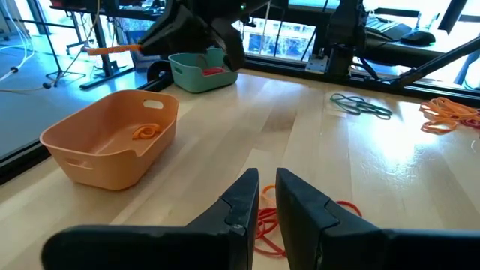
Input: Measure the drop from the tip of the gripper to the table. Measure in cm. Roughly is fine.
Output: 13 cm
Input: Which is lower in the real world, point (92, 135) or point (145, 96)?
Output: point (92, 135)
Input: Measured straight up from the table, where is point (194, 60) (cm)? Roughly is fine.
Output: 4 cm
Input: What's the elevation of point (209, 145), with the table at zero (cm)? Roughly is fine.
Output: 0 cm
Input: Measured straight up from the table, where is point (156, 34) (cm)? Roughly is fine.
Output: 15 cm
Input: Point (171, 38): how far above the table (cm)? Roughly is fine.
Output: 14 cm
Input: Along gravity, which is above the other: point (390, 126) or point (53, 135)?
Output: point (53, 135)
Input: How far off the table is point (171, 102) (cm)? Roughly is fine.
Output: 5 cm
